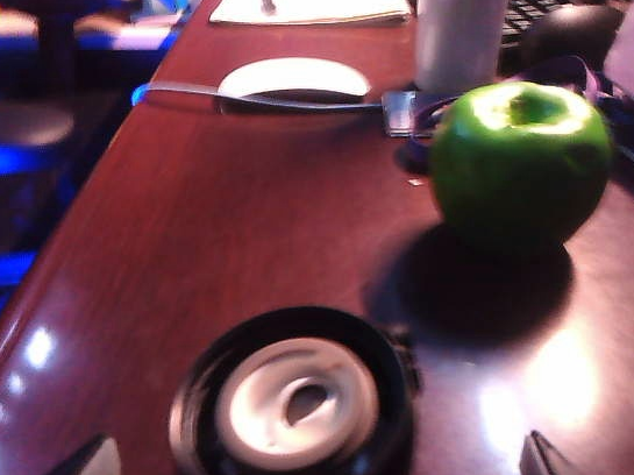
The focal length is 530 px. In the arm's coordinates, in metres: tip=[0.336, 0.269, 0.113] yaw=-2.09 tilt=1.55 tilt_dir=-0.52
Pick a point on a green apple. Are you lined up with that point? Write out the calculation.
Green apple: at (521, 148)
Where the gripper would land if lowered straight down: below the picture
Offset right in the picture ≈ 0.067 m
Offset up in the picture ≈ 0.135 m
Picture right, in the arm's axes = (cos(yaw), sin(yaw)) = (cos(-2.09), sin(-2.09)) = (-0.496, -0.868)
Picture up, in the arm's axes = (-sin(yaw), cos(yaw)) = (0.868, -0.496)
Move = offset right × picture right + offset up × picture up = 0.067 × (-0.496, -0.868) + 0.135 × (0.868, -0.496) = (0.084, -0.125) m
Goal = tip + move = (0.336, 0.269) + (0.084, -0.125) = (0.420, 0.144) m
Distance to move = √(0.084² + (-0.125)²) = 0.151 m
Lined up (within 0.02 m)? 0.151 ≥ 0.02, so no
